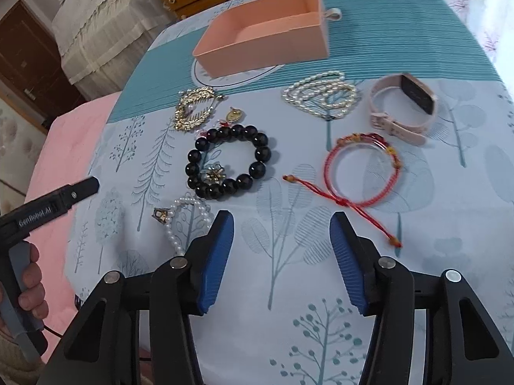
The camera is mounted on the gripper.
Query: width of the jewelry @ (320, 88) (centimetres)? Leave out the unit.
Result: 6.2
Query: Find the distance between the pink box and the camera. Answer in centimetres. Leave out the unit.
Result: 33.2
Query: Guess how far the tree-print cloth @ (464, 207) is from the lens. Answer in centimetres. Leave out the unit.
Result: 13.8
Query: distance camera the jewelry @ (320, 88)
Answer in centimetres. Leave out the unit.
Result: 23.9
